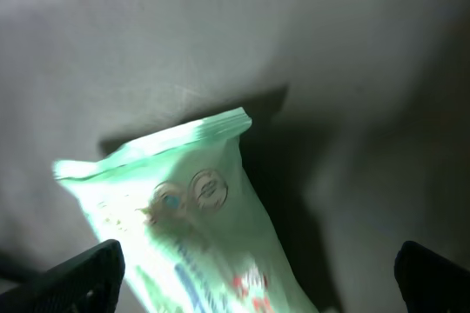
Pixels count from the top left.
Prompt: What is the remaining forward travel for the fingers to reach the mint-green packet @ [167, 198] (centimetres)? Return JSON.
Response: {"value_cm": 1.5}

Prompt: Determine whether the mint-green packet @ [167, 198] is positioned to the right of the gripper in the frame. Return JSON.
Response: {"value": false}

